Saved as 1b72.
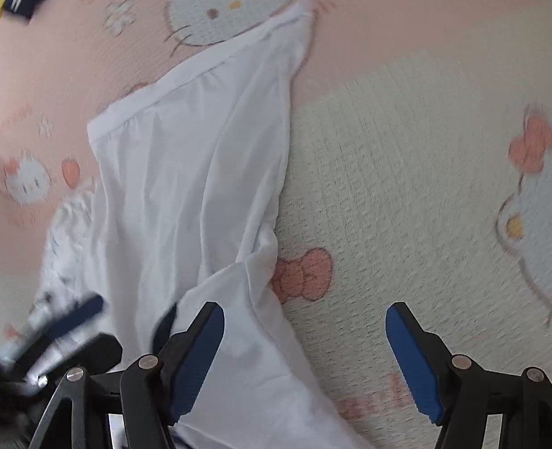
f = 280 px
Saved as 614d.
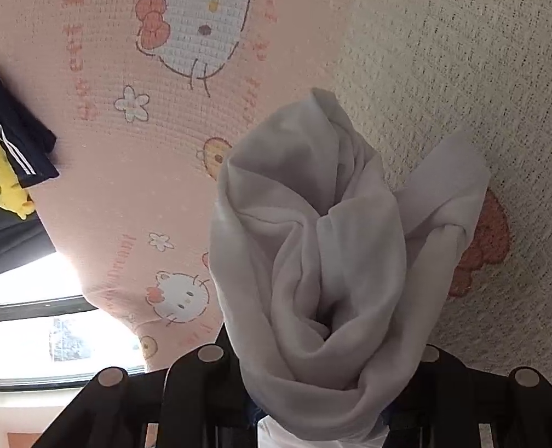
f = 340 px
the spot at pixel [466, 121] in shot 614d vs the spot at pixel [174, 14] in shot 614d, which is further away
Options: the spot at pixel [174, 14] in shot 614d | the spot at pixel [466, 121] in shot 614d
the spot at pixel [174, 14] in shot 614d
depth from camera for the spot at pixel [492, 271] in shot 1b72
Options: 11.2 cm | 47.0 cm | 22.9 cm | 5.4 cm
11.2 cm
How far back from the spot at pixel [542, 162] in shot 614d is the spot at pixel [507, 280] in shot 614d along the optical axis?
2.2 cm
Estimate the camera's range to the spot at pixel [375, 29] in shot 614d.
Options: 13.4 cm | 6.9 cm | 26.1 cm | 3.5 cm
13.4 cm
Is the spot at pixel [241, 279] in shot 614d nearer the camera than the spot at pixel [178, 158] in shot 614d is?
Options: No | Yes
Yes
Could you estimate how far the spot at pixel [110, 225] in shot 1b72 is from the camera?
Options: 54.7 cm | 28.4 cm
28.4 cm
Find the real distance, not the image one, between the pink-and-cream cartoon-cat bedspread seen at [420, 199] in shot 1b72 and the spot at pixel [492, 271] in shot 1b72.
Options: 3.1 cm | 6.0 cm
6.0 cm
